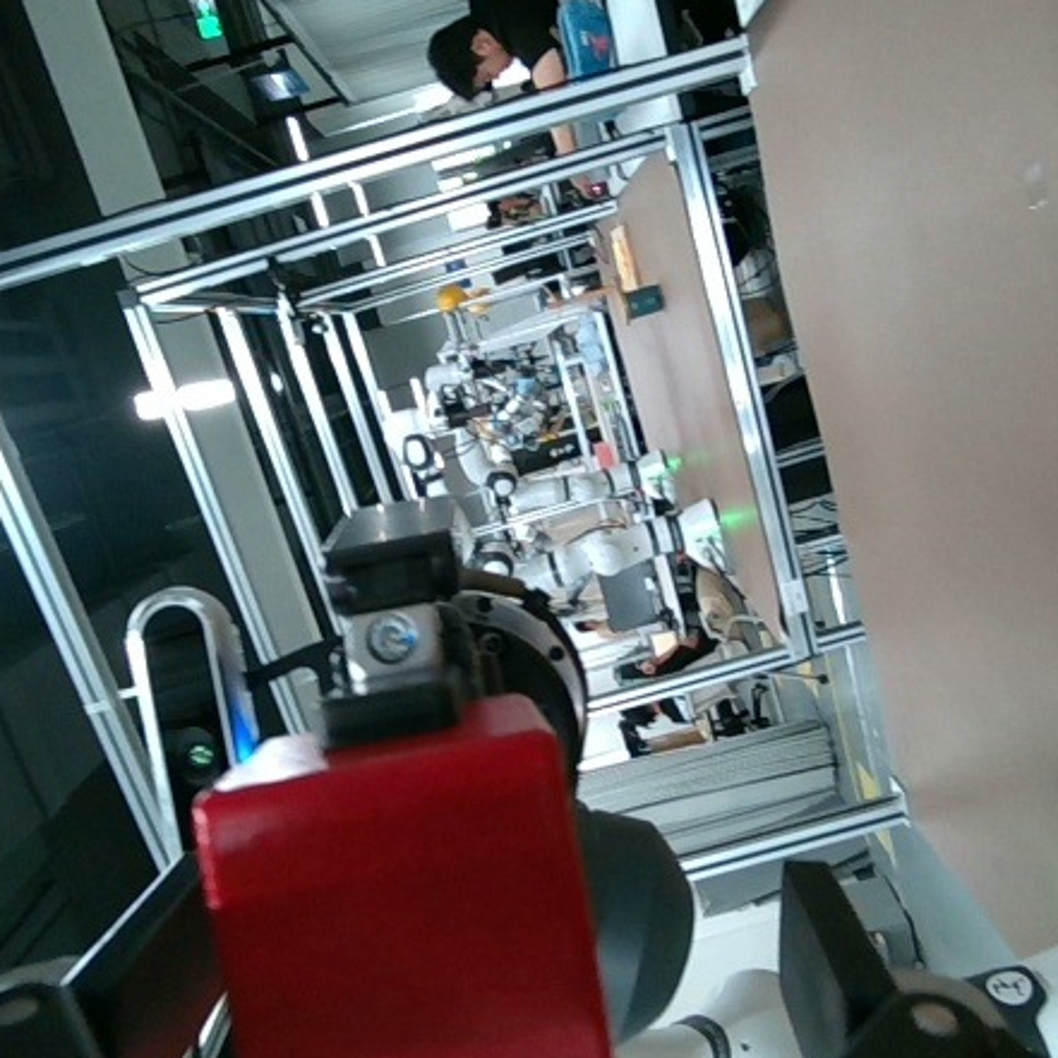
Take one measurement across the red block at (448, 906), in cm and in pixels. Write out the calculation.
Actual span ≈ 4.9 cm
Endpoints: (217, 947), (583, 883)
Apparent span = sqrt((583 - 217)^2 + (947 - 883)^2) = 372 px
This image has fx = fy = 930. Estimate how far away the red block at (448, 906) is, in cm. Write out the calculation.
Depth = focal length * actual span / apparent span = 930 * 4.9 / 372 = 12.2 cm
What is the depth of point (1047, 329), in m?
0.697
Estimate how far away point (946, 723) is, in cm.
119.8
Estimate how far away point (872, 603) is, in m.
1.391
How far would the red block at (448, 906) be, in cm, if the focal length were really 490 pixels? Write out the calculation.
Depth = focal length * actual span / apparent span = 490 * 4.9 / 372 = 6.5 cm
